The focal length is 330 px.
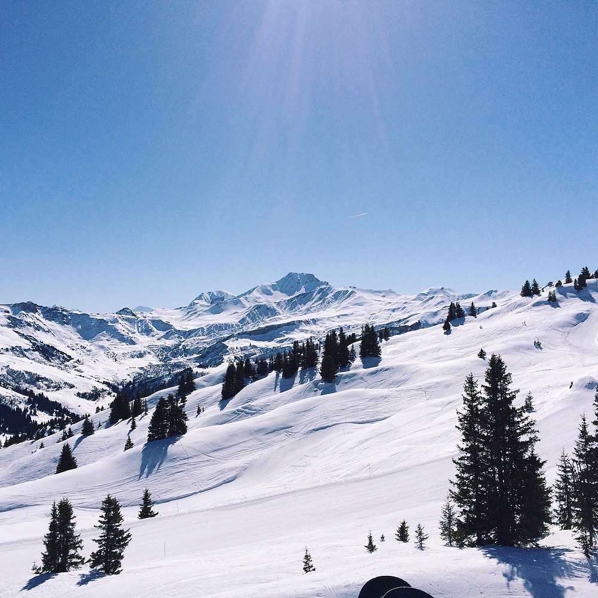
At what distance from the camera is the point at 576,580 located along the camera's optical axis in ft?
31.7

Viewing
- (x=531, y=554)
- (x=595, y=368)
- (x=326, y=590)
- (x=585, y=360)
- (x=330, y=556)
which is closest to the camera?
(x=326, y=590)

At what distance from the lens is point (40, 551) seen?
27.1 metres

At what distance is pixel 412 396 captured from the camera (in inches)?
2029

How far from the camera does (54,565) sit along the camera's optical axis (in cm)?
1962

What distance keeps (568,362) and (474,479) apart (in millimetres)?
52541

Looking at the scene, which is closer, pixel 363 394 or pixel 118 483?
pixel 118 483

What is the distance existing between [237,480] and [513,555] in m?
35.9

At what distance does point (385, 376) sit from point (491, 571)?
53091 millimetres

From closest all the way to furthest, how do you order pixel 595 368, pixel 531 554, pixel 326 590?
pixel 326 590
pixel 531 554
pixel 595 368

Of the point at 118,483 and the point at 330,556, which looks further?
the point at 118,483

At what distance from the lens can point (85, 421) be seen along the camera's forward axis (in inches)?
3063

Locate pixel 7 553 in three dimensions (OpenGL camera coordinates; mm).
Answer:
(-23800, -20773, -26906)

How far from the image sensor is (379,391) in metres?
55.8

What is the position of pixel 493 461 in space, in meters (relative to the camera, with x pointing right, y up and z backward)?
(8.25, -6.90, -13.96)

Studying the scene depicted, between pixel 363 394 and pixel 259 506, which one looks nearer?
pixel 259 506

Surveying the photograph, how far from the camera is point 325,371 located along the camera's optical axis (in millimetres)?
66062

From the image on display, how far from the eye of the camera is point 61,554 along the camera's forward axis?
778 inches

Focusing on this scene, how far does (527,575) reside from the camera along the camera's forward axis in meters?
10.2

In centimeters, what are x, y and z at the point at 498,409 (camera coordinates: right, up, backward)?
(859, -478, -1420)

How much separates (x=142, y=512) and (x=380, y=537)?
90.6 feet

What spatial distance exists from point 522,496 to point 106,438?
7560 cm

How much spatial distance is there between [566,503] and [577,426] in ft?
49.4
